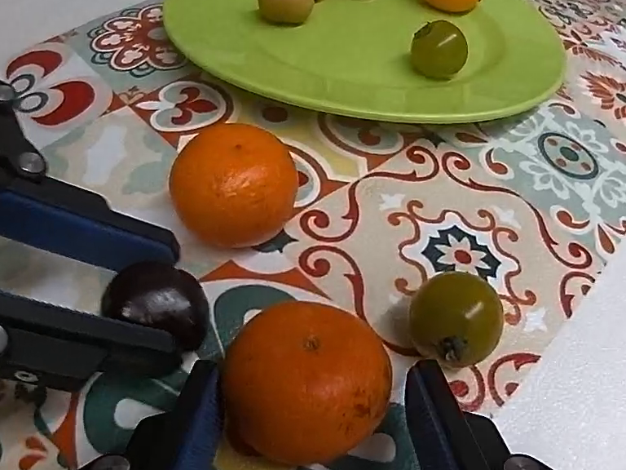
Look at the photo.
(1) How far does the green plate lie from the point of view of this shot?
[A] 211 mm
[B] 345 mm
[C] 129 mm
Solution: [A]
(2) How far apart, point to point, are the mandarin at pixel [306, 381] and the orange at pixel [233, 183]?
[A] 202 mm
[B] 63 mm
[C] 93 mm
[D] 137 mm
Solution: [B]
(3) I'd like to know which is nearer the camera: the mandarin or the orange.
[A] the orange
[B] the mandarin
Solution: [B]
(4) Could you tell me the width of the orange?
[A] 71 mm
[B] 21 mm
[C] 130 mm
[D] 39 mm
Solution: [D]
